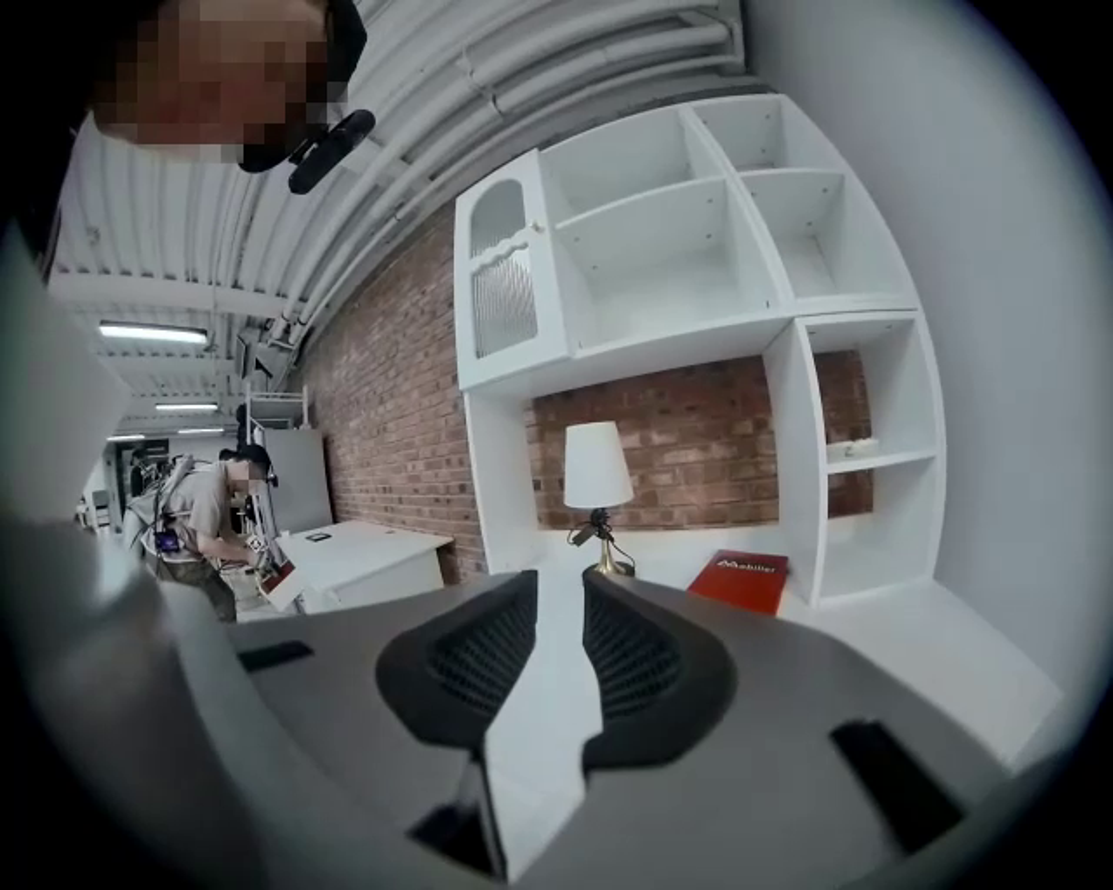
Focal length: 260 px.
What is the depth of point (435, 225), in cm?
116.7
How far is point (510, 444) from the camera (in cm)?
76.6
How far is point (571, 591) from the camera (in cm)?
56.9
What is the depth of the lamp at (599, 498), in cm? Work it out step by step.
Physical span ≈ 14.1 cm
Opposite edges: (566, 498), (632, 498)
Span in pixels = 632 - 566 = 66 px
Distance = focal length · physical span / span in pixels = 260 · 14.1 / 66 = 55.5 cm
